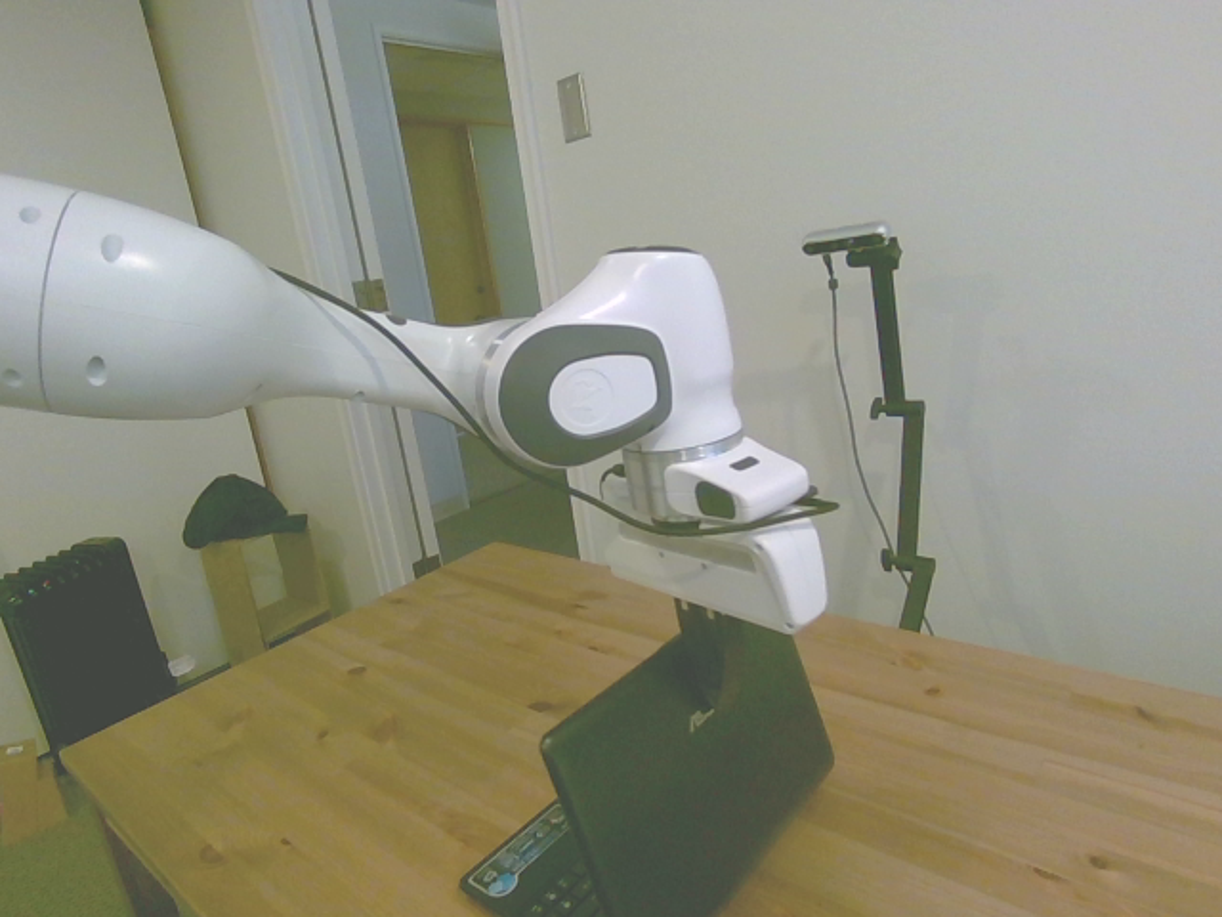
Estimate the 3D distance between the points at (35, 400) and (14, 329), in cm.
4.1
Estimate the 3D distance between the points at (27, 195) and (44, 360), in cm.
7.3
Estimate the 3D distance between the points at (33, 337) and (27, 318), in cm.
0.8
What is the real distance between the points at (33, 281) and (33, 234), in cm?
2.2
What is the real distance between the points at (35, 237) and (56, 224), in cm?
1.4
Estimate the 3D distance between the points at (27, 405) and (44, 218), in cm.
9.0
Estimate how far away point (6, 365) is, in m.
0.329
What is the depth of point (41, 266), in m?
0.322
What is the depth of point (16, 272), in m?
0.318
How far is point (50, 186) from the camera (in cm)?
34.6
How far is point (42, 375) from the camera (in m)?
0.347
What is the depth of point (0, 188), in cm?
32.9
